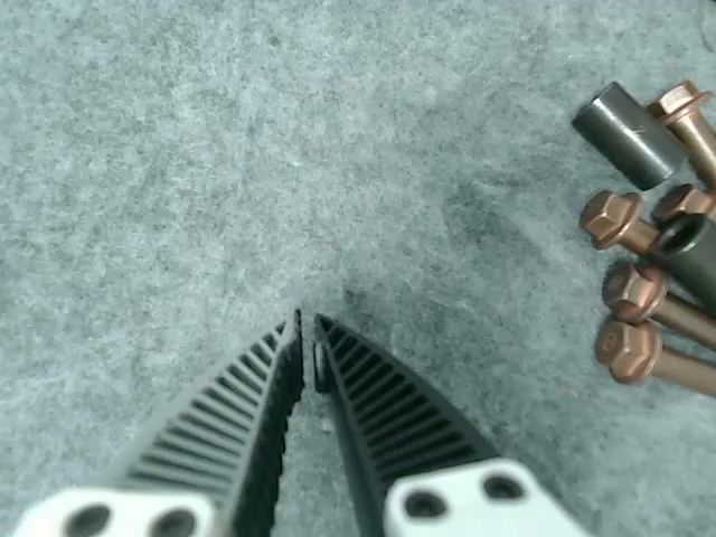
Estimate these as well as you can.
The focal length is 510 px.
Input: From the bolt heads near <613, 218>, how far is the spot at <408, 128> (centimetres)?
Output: 7.2
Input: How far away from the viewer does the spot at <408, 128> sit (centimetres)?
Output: 17.2
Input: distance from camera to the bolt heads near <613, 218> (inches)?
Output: 6.4
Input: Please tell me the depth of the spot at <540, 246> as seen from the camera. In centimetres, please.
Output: 17.4
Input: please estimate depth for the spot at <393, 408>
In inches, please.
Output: 3.9
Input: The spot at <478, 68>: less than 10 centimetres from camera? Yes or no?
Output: No.
